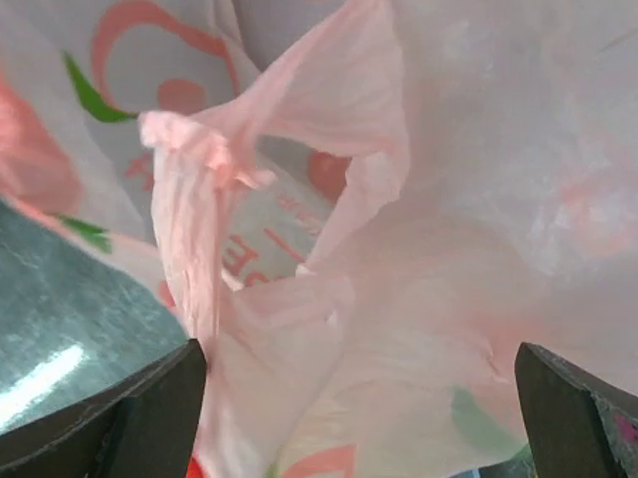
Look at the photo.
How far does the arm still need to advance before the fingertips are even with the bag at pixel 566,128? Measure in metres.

Estimated 0.148 m.

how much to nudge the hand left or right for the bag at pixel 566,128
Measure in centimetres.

9.9 cm to the right.

